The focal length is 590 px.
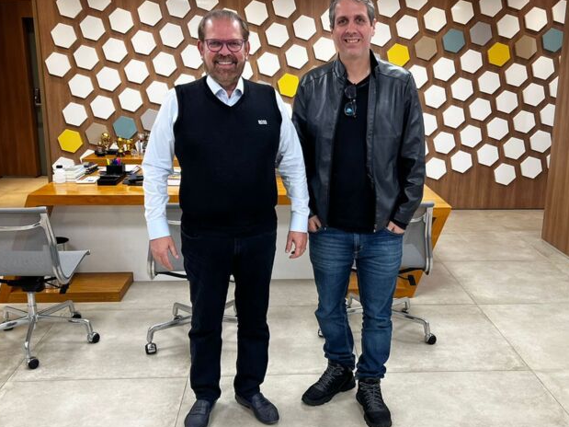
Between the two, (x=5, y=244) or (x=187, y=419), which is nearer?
(x=187, y=419)

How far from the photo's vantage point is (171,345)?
320cm

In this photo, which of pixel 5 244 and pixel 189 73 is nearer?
pixel 5 244

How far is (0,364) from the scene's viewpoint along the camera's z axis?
302cm

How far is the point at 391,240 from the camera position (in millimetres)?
2312

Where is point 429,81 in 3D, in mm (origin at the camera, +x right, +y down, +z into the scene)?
(1553, -1410, 6197)

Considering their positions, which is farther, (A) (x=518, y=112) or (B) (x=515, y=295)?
(A) (x=518, y=112)

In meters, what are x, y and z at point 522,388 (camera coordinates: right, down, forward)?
(1.12, 0.82, 2.72)

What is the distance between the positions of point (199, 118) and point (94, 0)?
451 cm

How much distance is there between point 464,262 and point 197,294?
9.63 ft

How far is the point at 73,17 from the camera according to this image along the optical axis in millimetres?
5946

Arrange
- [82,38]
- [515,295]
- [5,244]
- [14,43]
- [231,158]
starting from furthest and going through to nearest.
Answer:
[14,43] > [82,38] > [515,295] > [5,244] > [231,158]

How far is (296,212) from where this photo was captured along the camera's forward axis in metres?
2.29

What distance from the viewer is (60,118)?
621 cm

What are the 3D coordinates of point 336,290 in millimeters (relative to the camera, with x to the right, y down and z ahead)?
(217, 316, 2418)

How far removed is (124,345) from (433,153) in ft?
14.0

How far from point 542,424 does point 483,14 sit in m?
4.77

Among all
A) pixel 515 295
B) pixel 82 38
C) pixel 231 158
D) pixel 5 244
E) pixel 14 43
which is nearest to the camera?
pixel 231 158

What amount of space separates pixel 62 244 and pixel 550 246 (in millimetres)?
3924

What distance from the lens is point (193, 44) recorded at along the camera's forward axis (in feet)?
19.9

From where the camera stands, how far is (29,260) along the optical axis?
2932mm

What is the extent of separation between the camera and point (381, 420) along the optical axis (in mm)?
2409

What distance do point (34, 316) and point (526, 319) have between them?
2.81 metres
